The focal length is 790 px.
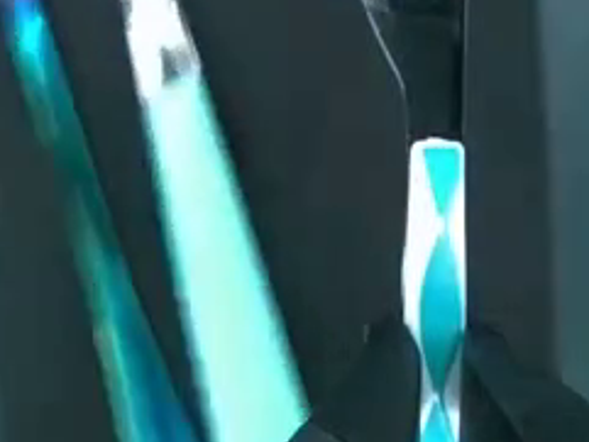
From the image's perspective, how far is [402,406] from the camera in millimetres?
78

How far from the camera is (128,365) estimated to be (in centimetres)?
17.1

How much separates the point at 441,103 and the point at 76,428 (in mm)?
104

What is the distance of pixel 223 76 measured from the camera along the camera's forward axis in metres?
0.16

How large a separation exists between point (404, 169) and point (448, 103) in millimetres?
17

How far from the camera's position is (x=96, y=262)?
0.547 feet

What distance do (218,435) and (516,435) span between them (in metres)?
0.11

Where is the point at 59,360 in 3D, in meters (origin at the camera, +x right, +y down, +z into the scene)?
(-0.049, 0.029, 0.171)

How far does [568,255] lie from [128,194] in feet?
0.32

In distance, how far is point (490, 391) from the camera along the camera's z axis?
0.264ft

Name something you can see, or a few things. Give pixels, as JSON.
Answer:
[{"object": "slim teal-and-white striped utensil", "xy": [436, 306]}]

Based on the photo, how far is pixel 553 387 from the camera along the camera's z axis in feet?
0.27

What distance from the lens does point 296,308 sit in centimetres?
17.1

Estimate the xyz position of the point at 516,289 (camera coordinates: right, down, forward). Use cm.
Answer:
(5.1, 1.6, 17.5)

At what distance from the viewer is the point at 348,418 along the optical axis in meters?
0.08
